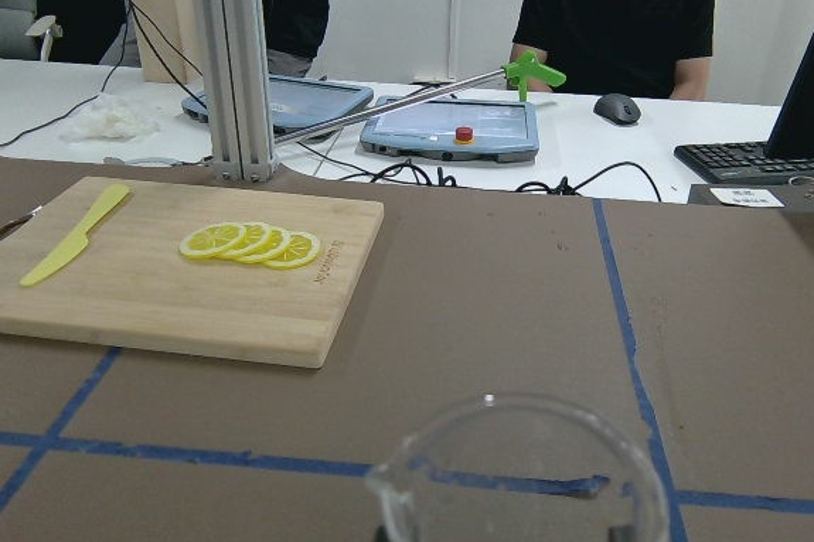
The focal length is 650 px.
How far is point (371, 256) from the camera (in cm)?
62.6
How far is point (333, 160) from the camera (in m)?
1.049
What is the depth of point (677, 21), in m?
1.579
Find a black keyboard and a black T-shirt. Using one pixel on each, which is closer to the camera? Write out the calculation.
Black keyboard: at (722, 163), depth ≈ 106.9 cm
Black T-shirt: at (612, 29), depth ≈ 161.1 cm
Depths: 106.9 < 161.1
Answer: black keyboard
